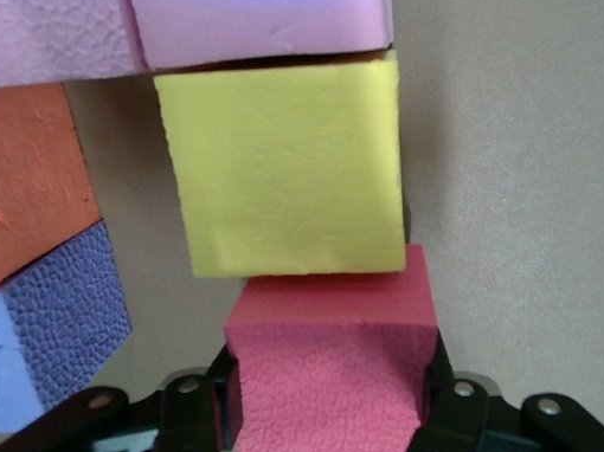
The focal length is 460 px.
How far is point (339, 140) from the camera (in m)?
0.119
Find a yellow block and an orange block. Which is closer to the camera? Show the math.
Yellow block: at (286, 153), depth ≈ 12.2 cm
Orange block: at (40, 204), depth ≈ 16.8 cm
Comparison: 12.2 < 16.8
Answer: yellow block
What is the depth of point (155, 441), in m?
0.088
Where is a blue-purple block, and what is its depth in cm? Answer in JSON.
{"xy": [57, 318], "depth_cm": 17.1}
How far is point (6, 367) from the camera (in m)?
0.157
